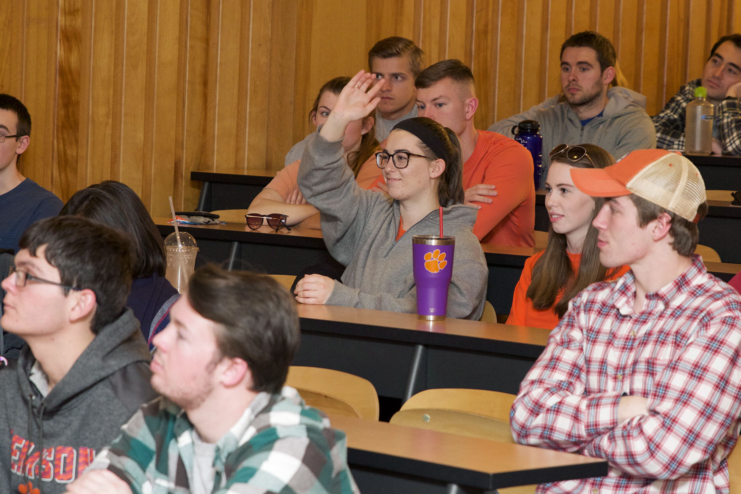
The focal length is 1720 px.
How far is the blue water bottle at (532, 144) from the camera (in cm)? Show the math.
Edge pixels: (513, 126), (539, 187)
Real span ≈ 32.8 cm
Span in pixels = √((539 − 513)² + (187 − 126)²) = 66 px
Depth = focal length × real span ÷ span in pixels = 1720 × 32.8 ÷ 66 = 854.8 cm
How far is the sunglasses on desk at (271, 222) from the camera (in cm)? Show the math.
Edge pixels: (245, 222), (286, 222)
Real span ≈ 16.4 cm
Span in pixels = 286 − 245 = 41 px
Depth = focal length × real span ÷ span in pixels = 1720 × 16.4 ÷ 41 = 688.0 cm
